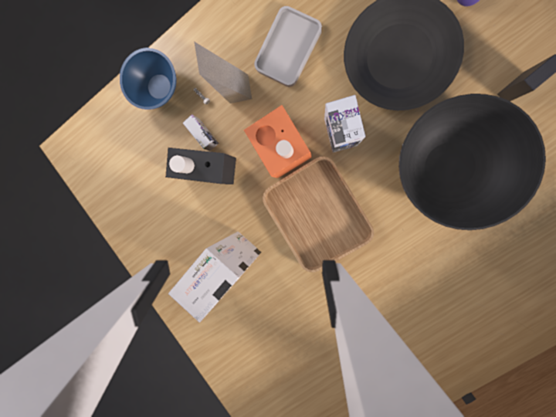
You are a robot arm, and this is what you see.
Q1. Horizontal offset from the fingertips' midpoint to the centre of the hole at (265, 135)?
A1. 12.4 centimetres

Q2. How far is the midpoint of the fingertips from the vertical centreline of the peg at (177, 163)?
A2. 18.5 centimetres

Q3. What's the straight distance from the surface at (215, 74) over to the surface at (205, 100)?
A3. 10.1 centimetres

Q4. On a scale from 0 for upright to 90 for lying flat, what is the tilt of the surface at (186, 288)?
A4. 90°

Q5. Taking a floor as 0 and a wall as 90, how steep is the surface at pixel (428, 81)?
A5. 25°

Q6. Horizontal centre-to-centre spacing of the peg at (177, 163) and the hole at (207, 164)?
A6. 3.4 centimetres

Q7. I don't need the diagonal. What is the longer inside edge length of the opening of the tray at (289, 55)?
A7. 10.5 centimetres

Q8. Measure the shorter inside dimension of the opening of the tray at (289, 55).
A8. 6.9 centimetres

